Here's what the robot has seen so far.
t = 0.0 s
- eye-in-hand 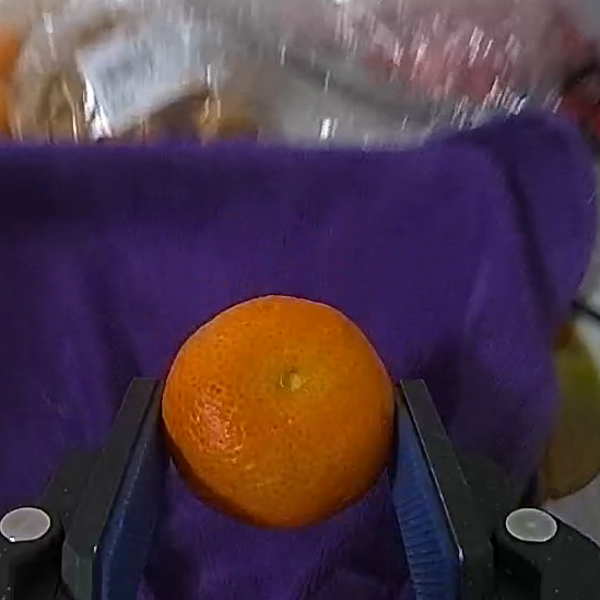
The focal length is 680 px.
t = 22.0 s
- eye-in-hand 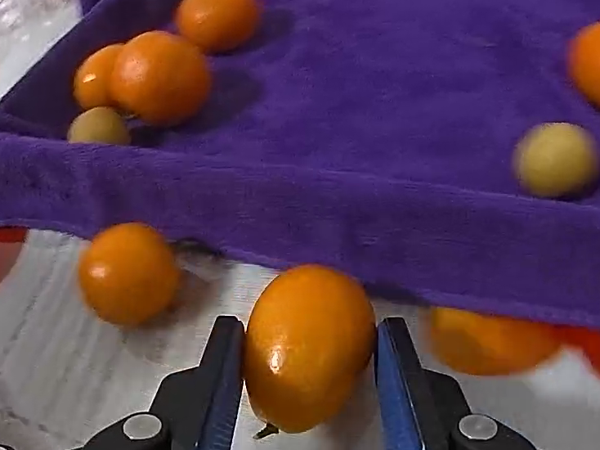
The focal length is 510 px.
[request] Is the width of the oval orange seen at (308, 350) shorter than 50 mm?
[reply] yes
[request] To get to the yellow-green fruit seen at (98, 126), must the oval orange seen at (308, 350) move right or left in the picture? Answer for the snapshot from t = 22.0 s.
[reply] left
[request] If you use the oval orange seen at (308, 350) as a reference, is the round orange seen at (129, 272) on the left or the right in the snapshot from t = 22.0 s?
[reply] left
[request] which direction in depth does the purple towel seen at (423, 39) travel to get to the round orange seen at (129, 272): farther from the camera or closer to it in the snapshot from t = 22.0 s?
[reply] closer
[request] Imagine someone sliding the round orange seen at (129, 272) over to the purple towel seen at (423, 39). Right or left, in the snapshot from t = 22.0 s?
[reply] right
